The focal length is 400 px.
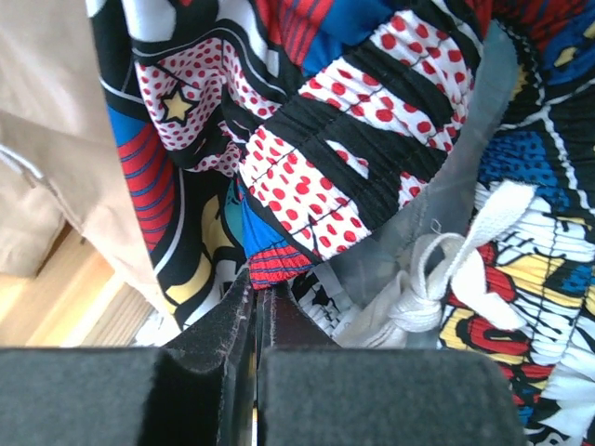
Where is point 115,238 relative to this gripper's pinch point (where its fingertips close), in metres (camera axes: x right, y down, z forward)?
(-0.145, -0.007, 0.194)

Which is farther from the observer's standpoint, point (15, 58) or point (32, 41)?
point (15, 58)

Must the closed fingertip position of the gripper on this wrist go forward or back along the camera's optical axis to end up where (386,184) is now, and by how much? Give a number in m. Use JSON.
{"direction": "back", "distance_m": 0.063}

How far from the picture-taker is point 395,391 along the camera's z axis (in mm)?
32

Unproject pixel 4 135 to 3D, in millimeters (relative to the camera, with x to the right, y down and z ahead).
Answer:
(-233, -70, 308)

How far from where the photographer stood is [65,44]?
0.754 feet

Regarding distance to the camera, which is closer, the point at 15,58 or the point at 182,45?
the point at 182,45

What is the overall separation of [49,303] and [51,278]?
0.029 m

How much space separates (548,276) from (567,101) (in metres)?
0.048

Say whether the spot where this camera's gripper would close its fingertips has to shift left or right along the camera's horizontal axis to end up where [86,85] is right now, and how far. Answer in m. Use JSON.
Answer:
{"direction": "left", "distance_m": 0.129}

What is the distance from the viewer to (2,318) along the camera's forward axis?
0.389 metres

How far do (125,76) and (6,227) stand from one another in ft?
1.355

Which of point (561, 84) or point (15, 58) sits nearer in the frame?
point (561, 84)

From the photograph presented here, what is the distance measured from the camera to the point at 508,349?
0.128 m

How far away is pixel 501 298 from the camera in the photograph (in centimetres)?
12.7

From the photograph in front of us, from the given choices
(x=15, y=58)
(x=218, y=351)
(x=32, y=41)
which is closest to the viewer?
(x=218, y=351)

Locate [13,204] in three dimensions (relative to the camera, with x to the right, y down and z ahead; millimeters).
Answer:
(-307, -20, 419)

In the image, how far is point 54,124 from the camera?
30.0 cm

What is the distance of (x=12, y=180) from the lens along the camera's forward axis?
0.414 metres

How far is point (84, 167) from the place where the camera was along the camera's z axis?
0.354 m

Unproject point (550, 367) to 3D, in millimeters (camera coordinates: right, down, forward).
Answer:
(78, 44, 124)

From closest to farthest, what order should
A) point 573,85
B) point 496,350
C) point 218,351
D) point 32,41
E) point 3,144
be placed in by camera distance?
point 218,351, point 573,85, point 496,350, point 32,41, point 3,144

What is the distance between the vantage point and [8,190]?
420mm

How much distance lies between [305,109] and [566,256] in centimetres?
8.5

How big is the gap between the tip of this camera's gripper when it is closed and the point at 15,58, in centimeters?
25.1

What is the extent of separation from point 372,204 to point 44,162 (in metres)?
0.343

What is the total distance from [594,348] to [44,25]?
28.5 centimetres
